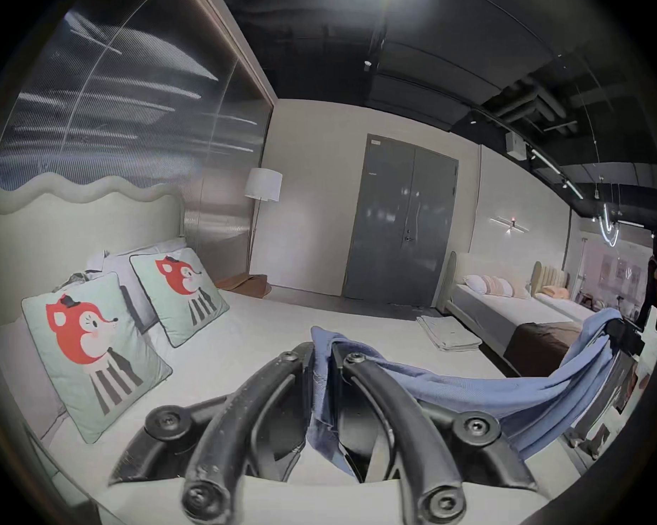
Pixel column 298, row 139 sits 239.9cm from the camera.
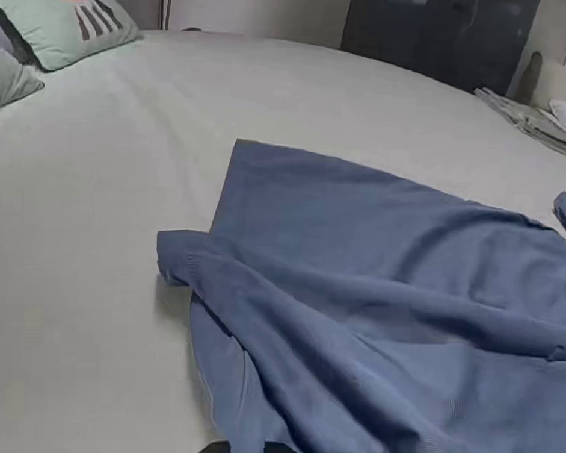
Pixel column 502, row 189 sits 42.0cm from the camera.
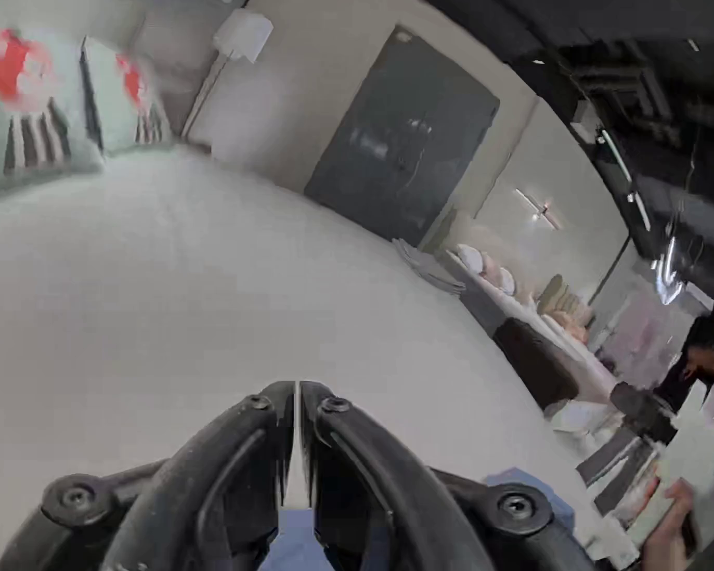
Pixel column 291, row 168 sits 267.7cm from the camera.
